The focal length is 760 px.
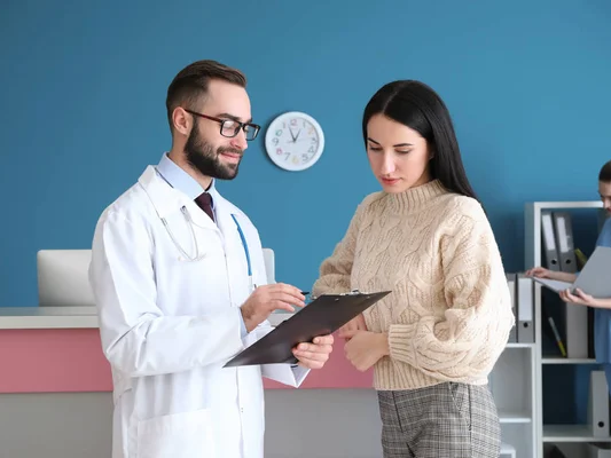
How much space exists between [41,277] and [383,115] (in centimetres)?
181

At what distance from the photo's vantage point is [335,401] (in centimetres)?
249

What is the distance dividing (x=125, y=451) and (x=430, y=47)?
3557 millimetres

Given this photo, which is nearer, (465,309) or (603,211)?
(465,309)

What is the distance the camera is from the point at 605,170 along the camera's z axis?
376 centimetres

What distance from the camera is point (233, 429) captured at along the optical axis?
1.68 metres

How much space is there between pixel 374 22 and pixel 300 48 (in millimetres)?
472

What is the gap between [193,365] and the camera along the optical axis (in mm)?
1557

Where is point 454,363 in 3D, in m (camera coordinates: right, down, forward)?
(0.29, 0.26, 1.49)

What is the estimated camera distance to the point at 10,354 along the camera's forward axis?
244 centimetres

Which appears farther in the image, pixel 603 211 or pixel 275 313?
pixel 603 211

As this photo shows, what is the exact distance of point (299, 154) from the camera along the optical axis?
4.61 metres

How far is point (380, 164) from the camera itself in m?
1.62

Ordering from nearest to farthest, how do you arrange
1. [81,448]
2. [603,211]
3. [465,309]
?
[465,309]
[81,448]
[603,211]

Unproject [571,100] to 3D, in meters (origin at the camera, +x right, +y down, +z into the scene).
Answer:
(1.61, -0.78, 4.59)

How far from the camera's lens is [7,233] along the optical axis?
463 cm

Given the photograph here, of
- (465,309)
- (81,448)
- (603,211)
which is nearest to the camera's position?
(465,309)

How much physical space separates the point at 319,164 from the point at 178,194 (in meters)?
2.95

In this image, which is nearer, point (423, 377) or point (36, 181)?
point (423, 377)

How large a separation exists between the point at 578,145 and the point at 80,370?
3.34 metres

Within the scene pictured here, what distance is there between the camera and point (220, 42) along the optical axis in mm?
4609

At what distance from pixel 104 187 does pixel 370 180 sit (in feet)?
5.27

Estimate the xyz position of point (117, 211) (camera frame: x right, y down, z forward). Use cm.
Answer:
(-40, -4, 163)
